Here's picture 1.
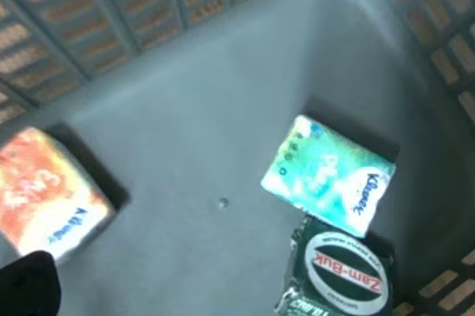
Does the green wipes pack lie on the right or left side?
right
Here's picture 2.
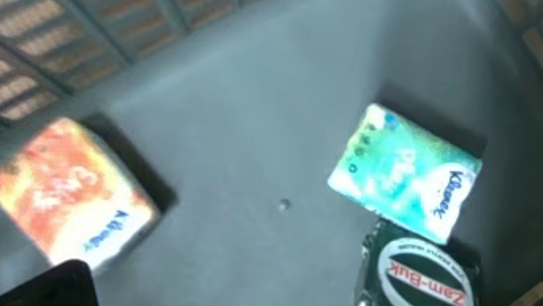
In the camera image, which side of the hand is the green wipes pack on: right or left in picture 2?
right
